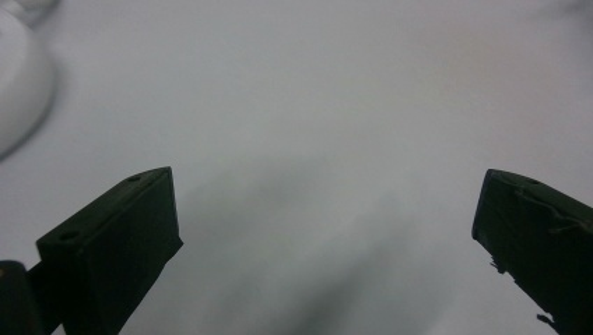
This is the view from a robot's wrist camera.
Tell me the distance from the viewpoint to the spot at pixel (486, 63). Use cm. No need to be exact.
about 24 centimetres
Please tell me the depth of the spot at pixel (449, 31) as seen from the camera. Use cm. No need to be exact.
about 26 centimetres
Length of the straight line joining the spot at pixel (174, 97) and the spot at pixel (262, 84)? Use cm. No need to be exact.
about 6 centimetres
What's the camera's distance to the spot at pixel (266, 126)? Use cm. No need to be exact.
about 18 centimetres
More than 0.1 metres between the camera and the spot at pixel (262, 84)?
yes
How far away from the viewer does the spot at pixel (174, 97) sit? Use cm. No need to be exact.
about 18 centimetres
